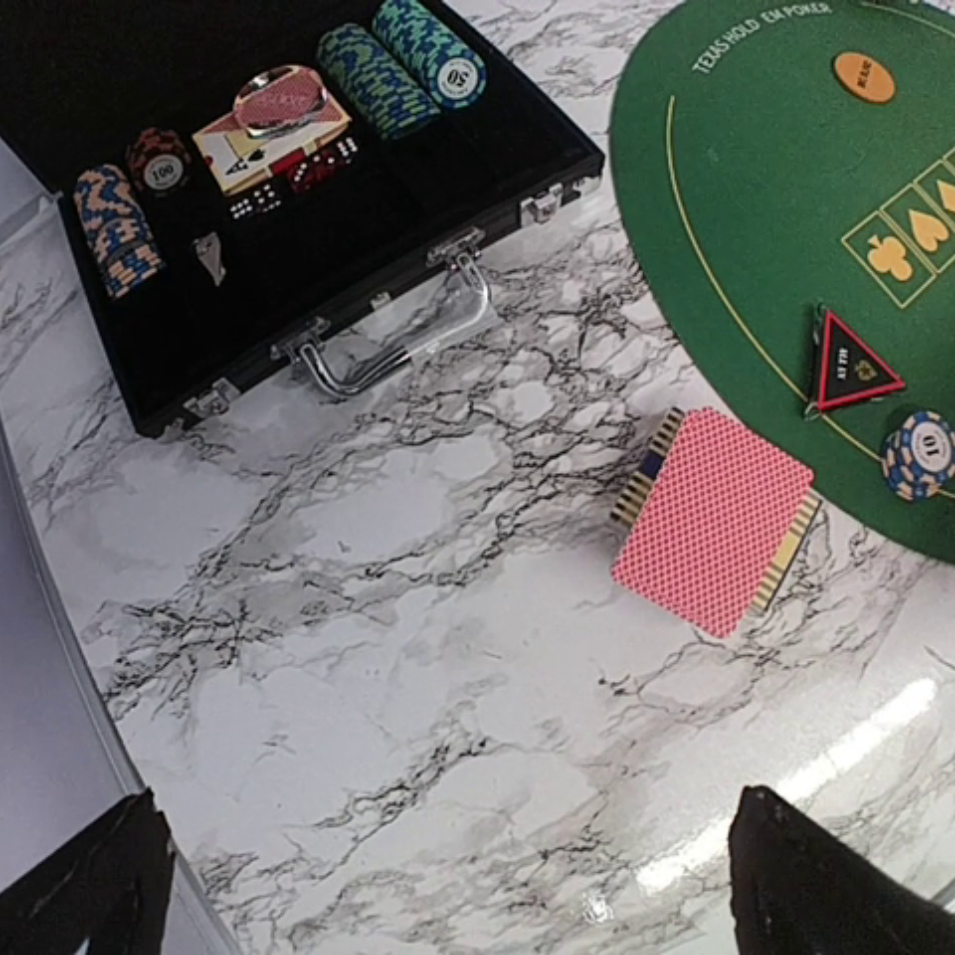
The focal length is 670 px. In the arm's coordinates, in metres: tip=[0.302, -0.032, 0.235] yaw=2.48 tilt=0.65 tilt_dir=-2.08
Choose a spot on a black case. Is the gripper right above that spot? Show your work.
Black case: at (66, 78)
Spot straight below the gripper: (502, 695)
Gap right in the image ≈ -0.238 m
Gap up in the image ≈ 0.345 m
Image right, in the arm's axes = (cos(yaw), sin(yaw)) = (cos(2.48), sin(2.48)) = (-0.789, 0.614)
Image up, in the arm's axes = (-sin(yaw), cos(yaw)) = (-0.614, -0.789)
Move = gap right × image right + gap up × image up = -0.238 × (-0.789, 0.614) + 0.345 × (-0.614, -0.789) = (-0.024, -0.418) m
Target = tip + move = (0.302, -0.032) + (-0.024, -0.418) = (0.278, -0.450) m
Length of the move = √((-0.024)² + (-0.418)²) = 0.419 m
Lined up (within 0.02 m)? 0.419 ≥ 0.02, so no
